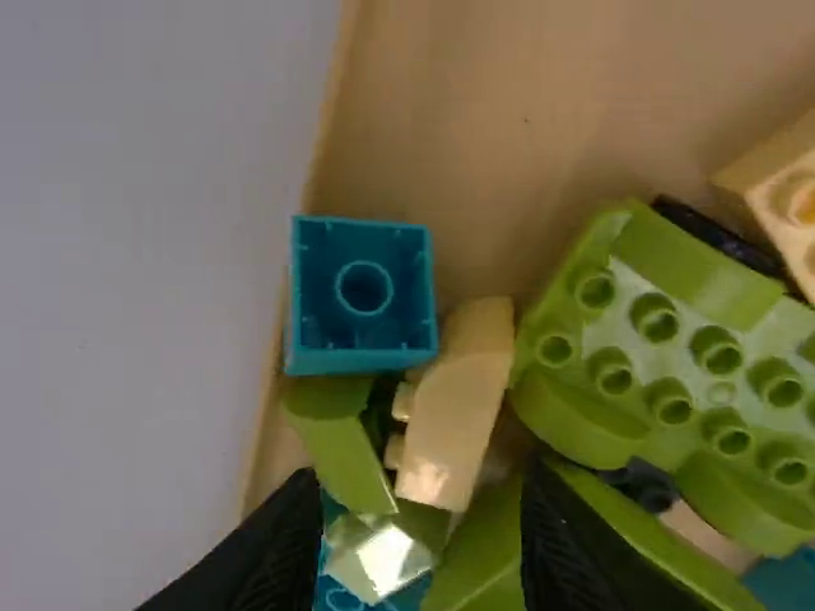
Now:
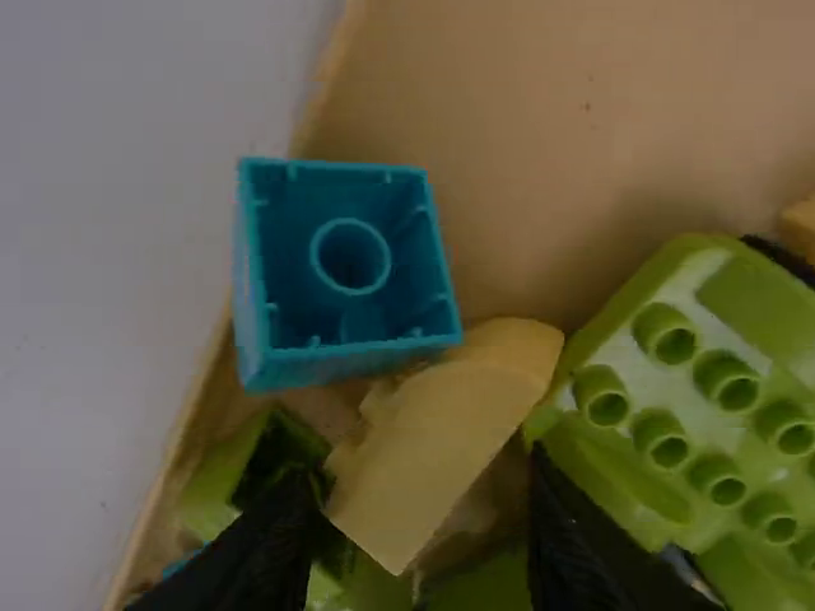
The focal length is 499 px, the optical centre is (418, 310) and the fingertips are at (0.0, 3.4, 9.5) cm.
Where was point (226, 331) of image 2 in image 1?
[281, 328]
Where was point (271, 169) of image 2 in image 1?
[313, 224]
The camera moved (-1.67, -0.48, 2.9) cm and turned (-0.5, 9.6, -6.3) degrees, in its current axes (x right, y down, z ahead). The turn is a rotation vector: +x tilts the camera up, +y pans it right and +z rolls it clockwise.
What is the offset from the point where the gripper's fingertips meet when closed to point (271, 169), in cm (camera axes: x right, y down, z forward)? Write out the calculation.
In image 1: (313, 224)
Lens distortion: small
Corrected for the turn = (313, 224) rotated by (0.5, -9.6, 6.3) degrees = (233, 199)
Shift in x = 233 - 271 = -38 px
Pixels from centre = 233 - 418 = -185 px
Depth = (focal length * move right - pixels from centre * move ahead) / shift = (499 * (-1.67) - (-185) * 2.9) / (-38) = (-833.33 - (-536.5)) / (-38) = -296.83 / (-38) = 7.8 cm
Right of the camera = (x - centre x) * depth / focal length = (271 - 418) * 7.8 / 499 = -2.3 cm
Down from the camera = (y - centre y) * depth / focal length = (169 - 310) * 7.8 / 499 = -2.2 cm
Offset = (right, down, depth) - fingertips = (-2.3, -2.2, 7.8) - (0.0, 3.4, 9.5) = (-2.3, -5.6, -1.7) cm
Would closing now pinch that exact spot? no
